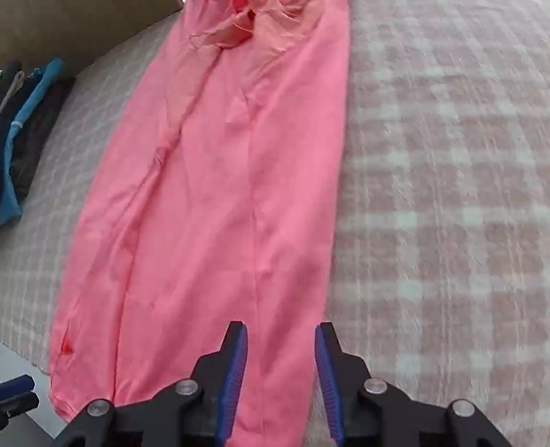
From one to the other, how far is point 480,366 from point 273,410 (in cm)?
10.5

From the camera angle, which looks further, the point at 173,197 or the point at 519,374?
the point at 173,197

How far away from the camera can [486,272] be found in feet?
0.386

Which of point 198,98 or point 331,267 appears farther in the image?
point 198,98

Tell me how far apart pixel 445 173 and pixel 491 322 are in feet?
0.268

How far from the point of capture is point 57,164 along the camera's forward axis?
352mm

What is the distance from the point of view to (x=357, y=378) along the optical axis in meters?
0.078

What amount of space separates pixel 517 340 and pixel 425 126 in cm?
12.9

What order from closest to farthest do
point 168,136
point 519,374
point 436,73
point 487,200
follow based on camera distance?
1. point 519,374
2. point 487,200
3. point 436,73
4. point 168,136

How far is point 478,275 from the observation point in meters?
0.119

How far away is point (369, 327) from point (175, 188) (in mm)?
161

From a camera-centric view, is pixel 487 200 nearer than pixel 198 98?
Yes

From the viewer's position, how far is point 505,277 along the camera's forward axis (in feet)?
0.370

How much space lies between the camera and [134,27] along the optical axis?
0.429 metres

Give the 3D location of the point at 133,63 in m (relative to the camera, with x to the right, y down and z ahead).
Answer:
(-0.212, -0.246, 0.368)

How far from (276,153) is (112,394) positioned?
0.203 meters

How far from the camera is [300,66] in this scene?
20.1 centimetres

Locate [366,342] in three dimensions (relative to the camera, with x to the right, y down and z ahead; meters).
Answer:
(0.044, 0.056, 0.130)

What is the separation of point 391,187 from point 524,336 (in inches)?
4.19

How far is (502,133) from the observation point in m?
0.136

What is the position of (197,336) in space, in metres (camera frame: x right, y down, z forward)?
(-0.046, 0.065, 0.161)

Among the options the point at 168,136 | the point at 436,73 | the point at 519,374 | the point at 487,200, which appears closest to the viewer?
the point at 519,374

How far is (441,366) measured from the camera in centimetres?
11.1
